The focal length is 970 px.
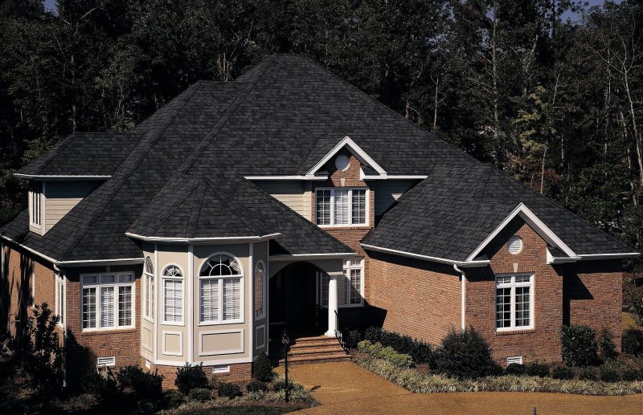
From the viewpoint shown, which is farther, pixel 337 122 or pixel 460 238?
pixel 337 122

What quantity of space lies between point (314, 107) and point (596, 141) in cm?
2707

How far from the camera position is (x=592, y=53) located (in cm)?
6109

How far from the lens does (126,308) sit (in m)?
33.3

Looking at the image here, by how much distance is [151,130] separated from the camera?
40.3 m

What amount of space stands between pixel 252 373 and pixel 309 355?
309 cm

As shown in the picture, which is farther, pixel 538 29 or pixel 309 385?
pixel 538 29

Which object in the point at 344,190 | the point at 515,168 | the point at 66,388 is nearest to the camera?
the point at 66,388

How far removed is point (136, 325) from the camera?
33.4 metres

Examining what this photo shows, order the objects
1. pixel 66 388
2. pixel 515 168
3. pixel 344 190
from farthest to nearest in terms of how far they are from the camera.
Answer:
pixel 515 168 > pixel 344 190 > pixel 66 388

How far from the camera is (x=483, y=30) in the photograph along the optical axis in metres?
71.2

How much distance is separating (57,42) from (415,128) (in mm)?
27122

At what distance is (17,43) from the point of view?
205ft

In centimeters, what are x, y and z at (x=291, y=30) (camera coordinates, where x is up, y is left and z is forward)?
(1341, 227, 7344)

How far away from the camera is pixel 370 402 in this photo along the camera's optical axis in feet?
95.3

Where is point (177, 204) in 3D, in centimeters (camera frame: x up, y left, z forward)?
(11, 481, 3241)

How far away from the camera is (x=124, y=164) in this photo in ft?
124

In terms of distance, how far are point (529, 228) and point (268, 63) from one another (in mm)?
15681

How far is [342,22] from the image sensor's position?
7031 centimetres

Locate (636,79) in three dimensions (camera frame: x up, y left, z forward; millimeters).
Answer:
(7802, -19139, 59031)

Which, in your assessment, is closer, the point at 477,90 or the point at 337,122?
the point at 337,122

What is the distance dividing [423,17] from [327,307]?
115 feet

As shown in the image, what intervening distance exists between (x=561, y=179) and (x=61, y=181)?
3384 cm
